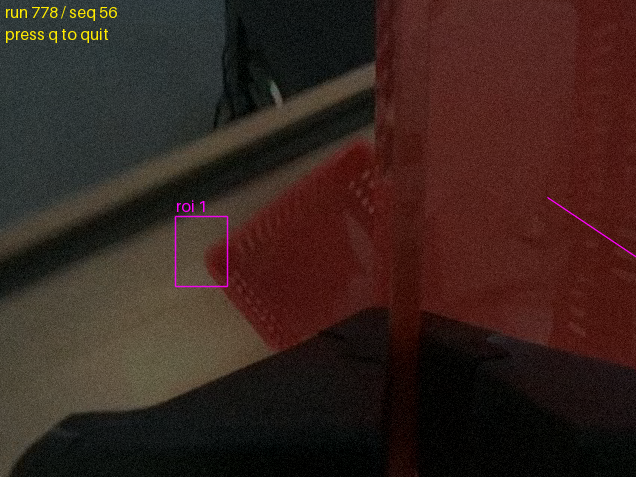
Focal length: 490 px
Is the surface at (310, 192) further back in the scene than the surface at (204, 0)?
No

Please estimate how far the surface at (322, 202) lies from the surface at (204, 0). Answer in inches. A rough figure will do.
39

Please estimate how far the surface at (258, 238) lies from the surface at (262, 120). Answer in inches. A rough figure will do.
4

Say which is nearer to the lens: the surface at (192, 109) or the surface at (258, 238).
surface at (258, 238)

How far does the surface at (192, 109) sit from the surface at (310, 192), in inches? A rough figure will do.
36

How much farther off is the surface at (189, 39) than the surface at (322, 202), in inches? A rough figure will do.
32

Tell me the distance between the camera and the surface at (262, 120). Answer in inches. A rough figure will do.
13

